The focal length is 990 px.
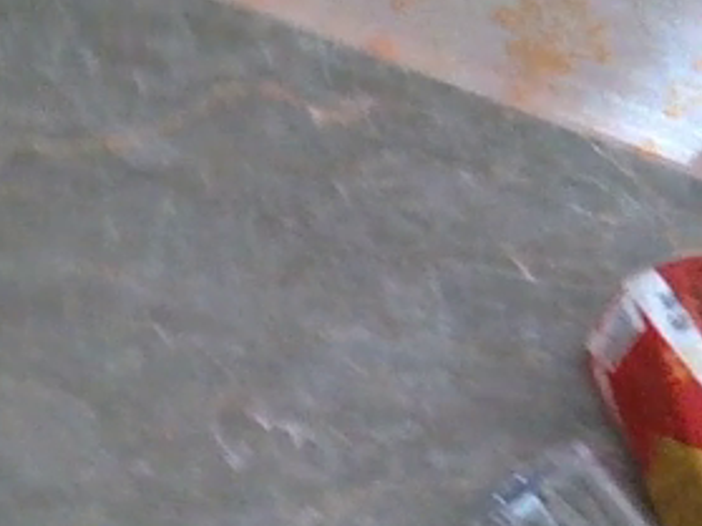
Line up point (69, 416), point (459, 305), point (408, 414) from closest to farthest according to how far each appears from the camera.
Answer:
point (69, 416) → point (408, 414) → point (459, 305)

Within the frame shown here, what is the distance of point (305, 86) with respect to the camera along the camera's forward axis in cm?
46.8

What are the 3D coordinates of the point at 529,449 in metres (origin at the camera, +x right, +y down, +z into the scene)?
(0.068, 0.072, 0.377)

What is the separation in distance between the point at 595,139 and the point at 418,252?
0.443ft

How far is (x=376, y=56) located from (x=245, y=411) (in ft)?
0.707

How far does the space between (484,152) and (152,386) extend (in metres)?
0.207

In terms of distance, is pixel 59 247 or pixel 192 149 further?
pixel 192 149

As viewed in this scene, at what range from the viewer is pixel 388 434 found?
36.4cm

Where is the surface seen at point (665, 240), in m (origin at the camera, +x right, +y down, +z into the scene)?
(0.147, -0.010, 0.473)

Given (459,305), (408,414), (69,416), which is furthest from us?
(459,305)

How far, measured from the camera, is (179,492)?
32.6cm

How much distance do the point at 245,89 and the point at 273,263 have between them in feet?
0.322

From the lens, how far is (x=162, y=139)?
1.386ft

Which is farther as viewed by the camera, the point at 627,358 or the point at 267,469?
the point at 627,358

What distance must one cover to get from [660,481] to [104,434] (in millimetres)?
198

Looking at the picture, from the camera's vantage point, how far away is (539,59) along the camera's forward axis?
0.492m

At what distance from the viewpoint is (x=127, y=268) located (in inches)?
14.82

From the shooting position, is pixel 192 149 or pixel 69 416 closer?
pixel 69 416

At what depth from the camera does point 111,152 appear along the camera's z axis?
1.347 feet

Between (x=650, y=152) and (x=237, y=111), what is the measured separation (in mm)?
212

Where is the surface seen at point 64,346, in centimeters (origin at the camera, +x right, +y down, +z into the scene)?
(-10.3, 3.0, 34.8)

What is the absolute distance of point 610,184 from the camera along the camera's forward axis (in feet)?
1.597

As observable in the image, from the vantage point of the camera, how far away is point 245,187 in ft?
1.376
